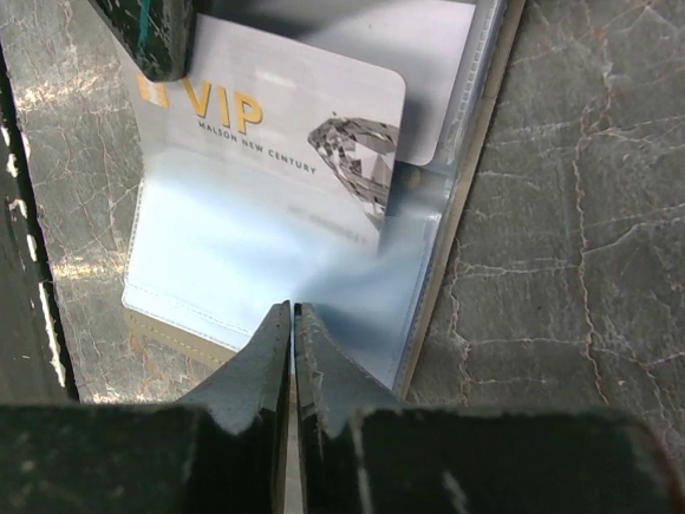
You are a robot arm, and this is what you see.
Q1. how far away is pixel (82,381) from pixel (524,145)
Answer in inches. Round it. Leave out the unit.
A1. 7

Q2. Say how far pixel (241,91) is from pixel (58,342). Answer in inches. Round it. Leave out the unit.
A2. 6

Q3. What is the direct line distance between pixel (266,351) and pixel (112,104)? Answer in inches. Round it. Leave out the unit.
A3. 5

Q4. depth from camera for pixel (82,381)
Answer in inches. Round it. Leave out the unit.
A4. 8

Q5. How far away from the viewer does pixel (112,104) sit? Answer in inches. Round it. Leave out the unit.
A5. 7

